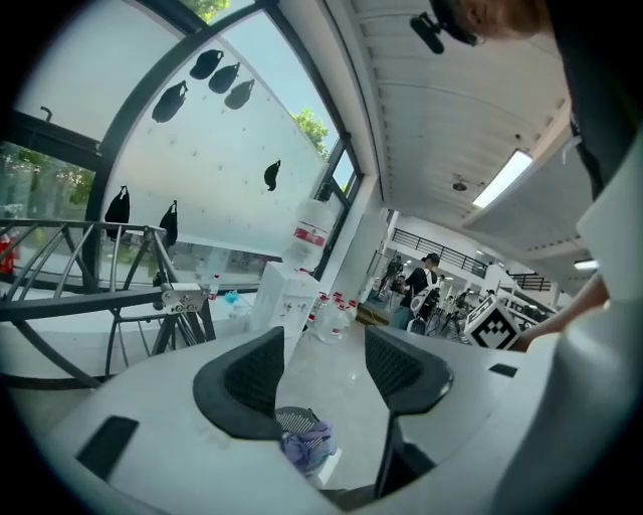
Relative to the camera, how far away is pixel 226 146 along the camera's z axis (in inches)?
29.89

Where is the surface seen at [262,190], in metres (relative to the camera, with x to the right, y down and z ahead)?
(-0.520, -0.538, 1.154)

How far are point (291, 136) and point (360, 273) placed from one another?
6.548 ft

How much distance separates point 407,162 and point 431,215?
1.517 meters

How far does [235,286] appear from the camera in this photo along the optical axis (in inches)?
49.57

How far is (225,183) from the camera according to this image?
34.38 inches

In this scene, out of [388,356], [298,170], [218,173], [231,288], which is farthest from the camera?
[298,170]

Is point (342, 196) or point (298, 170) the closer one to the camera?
point (298, 170)

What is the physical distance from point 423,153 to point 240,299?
112.18 inches

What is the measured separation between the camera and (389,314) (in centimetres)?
316.4

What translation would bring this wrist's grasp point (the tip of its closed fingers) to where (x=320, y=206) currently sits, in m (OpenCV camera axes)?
(-0.034, -0.347, 0.779)

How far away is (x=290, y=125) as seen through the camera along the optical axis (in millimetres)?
1063

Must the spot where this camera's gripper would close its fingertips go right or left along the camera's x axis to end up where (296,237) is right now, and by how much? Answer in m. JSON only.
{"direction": "left", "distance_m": 0.176}

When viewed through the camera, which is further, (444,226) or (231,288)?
(444,226)

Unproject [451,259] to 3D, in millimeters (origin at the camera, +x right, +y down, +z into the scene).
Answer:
(5626, 165, 5630)

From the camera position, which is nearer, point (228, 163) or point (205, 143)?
point (205, 143)

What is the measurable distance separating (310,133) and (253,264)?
1.448 m

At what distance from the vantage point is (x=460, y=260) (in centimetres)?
543.2

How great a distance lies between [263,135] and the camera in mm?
926

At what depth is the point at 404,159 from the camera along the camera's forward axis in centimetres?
203.5

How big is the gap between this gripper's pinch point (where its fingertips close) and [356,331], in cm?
259.6

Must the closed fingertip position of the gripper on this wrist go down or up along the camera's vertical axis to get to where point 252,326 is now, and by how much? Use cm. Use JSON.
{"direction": "down", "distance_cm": 45.1}

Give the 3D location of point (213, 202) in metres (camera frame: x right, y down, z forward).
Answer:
(-0.751, -0.354, 0.856)

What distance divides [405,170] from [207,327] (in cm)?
309.3

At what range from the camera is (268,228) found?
54.26 inches

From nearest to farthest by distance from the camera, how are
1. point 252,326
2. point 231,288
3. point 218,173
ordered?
point 218,173, point 252,326, point 231,288

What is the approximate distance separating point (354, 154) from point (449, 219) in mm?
2517
